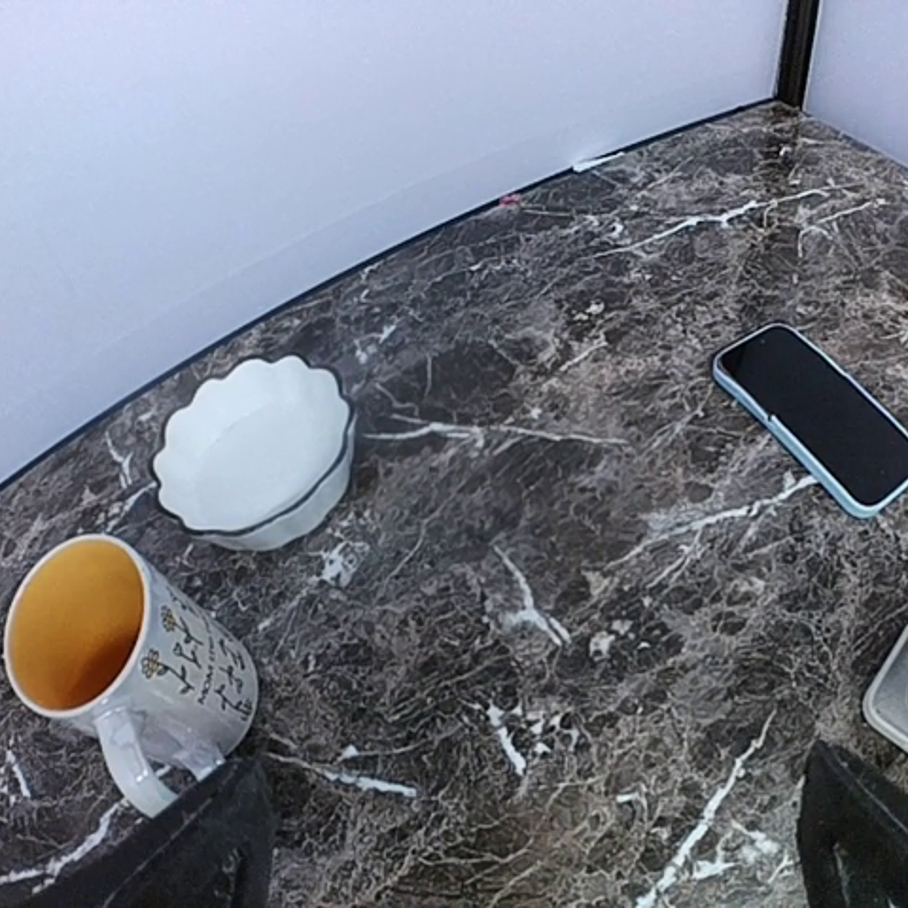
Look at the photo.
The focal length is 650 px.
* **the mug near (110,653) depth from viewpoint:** 11.0 inches.
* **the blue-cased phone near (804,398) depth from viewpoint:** 15.7 inches.
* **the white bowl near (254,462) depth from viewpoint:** 16.0 inches.
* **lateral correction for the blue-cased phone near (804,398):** Right.
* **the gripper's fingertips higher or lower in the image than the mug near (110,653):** Lower.
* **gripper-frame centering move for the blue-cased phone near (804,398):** Right 7.1 inches, down 1.6 inches.
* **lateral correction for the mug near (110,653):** Left.
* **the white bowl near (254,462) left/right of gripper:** Left.
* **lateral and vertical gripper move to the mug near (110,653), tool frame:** Left 8.5 inches, down 4.7 inches.
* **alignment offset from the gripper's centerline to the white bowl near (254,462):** Left 7.2 inches, down 3.2 inches.
